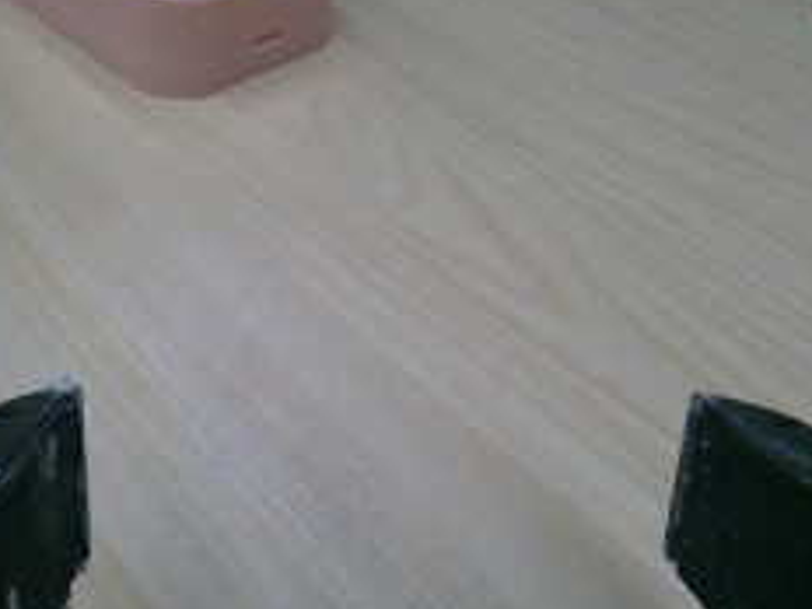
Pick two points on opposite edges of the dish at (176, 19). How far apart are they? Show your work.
Actual size ~ 9.9 cm
Edges: (47, 24), (330, 24)
Size in the image = 330 - 47 = 283 px
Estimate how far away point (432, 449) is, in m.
0.170
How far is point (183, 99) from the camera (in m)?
0.247
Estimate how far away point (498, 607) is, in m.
0.148
